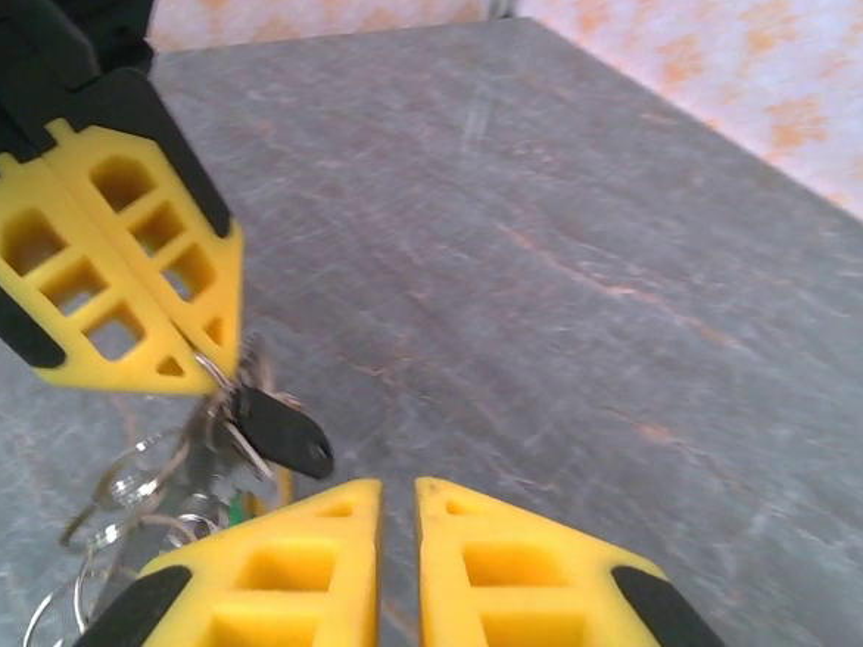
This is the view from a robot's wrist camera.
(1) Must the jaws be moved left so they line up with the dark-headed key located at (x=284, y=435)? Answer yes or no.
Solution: yes
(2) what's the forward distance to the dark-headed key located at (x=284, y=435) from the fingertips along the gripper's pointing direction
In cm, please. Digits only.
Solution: 5.6
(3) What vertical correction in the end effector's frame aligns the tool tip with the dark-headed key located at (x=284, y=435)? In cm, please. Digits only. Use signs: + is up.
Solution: -3.3
